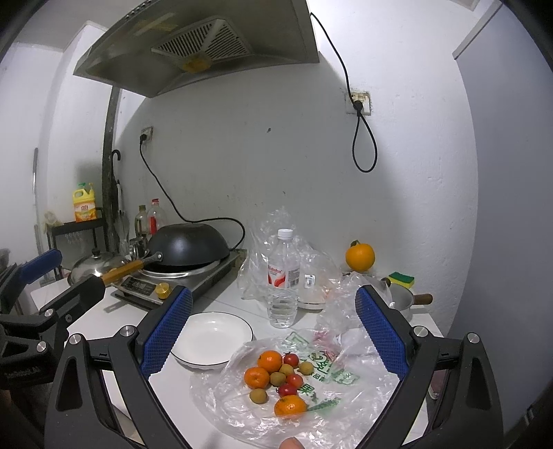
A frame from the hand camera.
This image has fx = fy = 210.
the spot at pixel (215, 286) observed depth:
0.662m
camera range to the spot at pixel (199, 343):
0.371m
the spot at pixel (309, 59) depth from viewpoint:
0.621m
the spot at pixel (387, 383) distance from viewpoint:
0.233m
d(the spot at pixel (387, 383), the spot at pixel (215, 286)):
0.571m
